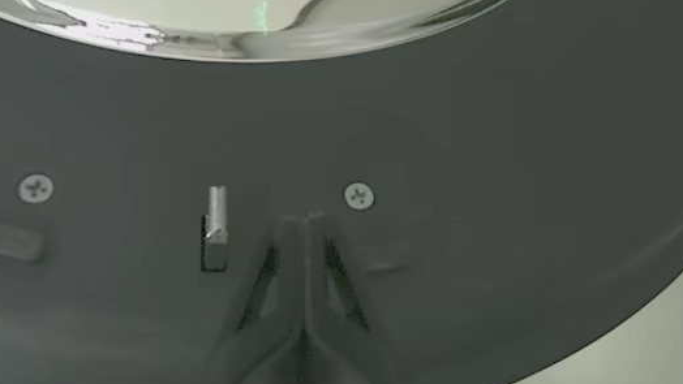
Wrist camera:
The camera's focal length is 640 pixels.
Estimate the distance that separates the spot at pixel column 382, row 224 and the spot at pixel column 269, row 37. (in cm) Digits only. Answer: 4.6
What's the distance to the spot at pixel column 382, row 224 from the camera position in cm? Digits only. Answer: 12.2
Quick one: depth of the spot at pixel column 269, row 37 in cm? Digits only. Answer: 13.3
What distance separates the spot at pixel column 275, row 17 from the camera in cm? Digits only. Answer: 13.3
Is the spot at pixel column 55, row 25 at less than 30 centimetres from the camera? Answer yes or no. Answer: Yes.
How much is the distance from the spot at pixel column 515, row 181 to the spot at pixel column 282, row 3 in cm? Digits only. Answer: 5.9
